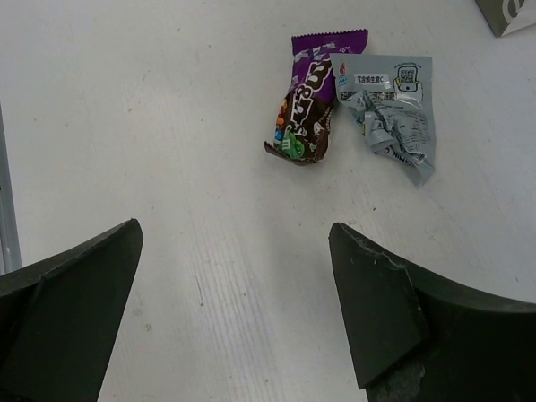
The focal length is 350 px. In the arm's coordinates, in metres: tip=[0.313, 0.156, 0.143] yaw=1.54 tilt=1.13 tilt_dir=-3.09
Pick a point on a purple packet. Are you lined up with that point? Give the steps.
Purple packet: pixel (310, 106)
Going straight down, the gripper lands at: (268, 251)
Offset right in the image ≈ 0.034 m
Offset up in the image ≈ 0.102 m
Image right, in the arm's axes = (cos(yaw), sin(yaw)) = (cos(1.54), sin(1.54)) = (0.031, 1.000)
Image up, in the arm's axes = (-sin(yaw), cos(yaw)) = (-1.000, 0.031)
Move = offset right · image right + offset up · image up = 0.034 · (0.031, 1.000) + 0.102 · (-1.000, 0.031) = (-0.101, 0.037) m
Target = tip + move = (0.313, 0.156) + (-0.101, 0.037) = (0.212, 0.193) m
Distance to move = √((-0.101)² + 0.037²) = 0.108 m
Lined up (within 0.02 m)? 0.108 ≥ 0.02, so no
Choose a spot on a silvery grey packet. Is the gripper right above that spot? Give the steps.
Silvery grey packet: pixel (388, 106)
Going straight down, the gripper lands at: (268, 251)
Offset right in the image ≈ 0.090 m
Offset up in the image ≈ 0.102 m
Image right, in the arm's axes = (cos(yaw), sin(yaw)) = (cos(1.54), sin(1.54)) = (0.031, 1.000)
Image up, in the arm's axes = (-sin(yaw), cos(yaw)) = (-1.000, 0.031)
Move = offset right · image right + offset up · image up = 0.090 · (0.031, 1.000) + 0.102 · (-1.000, 0.031) = (-0.099, 0.093) m
Target = tip + move = (0.313, 0.156) + (-0.099, 0.093) = (0.214, 0.249) m
Distance to move = √((-0.099)² + 0.093²) = 0.136 m
Lined up (within 0.02 m)? 0.136 ≥ 0.02, so no
